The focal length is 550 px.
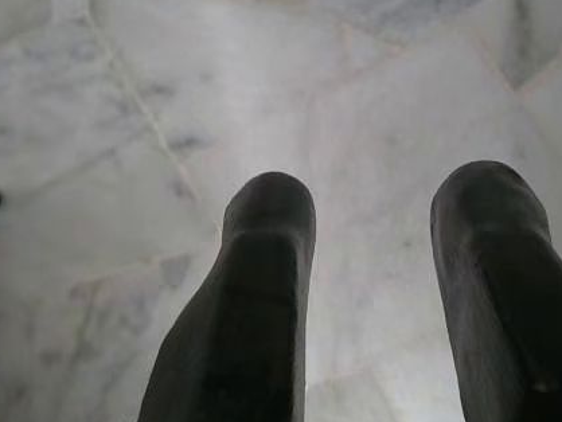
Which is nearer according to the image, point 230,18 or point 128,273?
point 230,18

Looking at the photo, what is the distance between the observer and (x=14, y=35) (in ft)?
2.37

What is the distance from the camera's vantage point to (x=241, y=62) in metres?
0.64

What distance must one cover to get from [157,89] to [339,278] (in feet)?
1.03

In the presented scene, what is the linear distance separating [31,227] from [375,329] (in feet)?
1.56

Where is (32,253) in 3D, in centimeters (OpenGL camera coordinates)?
(-33.3, -5.6, -78.3)

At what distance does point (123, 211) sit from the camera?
72.0 cm

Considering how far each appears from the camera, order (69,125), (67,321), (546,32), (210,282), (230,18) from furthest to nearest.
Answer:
(67,321) > (69,125) > (230,18) > (546,32) > (210,282)

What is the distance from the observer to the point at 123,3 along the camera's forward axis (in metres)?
0.67

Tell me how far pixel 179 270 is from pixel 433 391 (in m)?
0.34

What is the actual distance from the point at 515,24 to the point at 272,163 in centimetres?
30.7

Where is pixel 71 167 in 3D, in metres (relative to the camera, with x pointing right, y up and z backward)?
(-0.265, 0.057, -0.729)

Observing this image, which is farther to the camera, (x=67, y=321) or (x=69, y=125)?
(x=67, y=321)

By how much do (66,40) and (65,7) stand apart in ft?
0.13

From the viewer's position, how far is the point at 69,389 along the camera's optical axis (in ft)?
2.69

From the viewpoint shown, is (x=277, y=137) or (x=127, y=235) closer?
(x=277, y=137)

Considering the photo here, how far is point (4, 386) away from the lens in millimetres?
867

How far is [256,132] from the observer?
645 mm

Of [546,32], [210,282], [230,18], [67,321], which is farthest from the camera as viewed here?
[67,321]

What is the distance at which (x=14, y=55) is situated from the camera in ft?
2.38

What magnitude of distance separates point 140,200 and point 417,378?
39.8 centimetres

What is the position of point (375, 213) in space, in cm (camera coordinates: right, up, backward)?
(10.8, -0.3, -62.1)

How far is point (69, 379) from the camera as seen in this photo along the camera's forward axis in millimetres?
816
